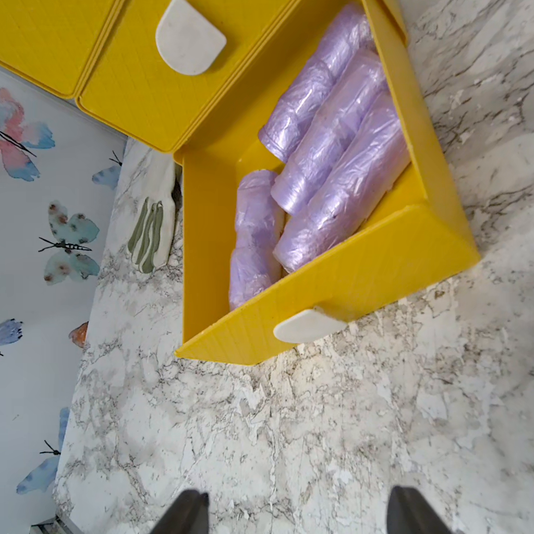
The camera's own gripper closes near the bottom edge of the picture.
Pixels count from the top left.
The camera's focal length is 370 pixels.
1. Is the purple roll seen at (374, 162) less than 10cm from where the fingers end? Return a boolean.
false
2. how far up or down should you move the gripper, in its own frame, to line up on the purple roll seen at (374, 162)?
up: 6.3cm
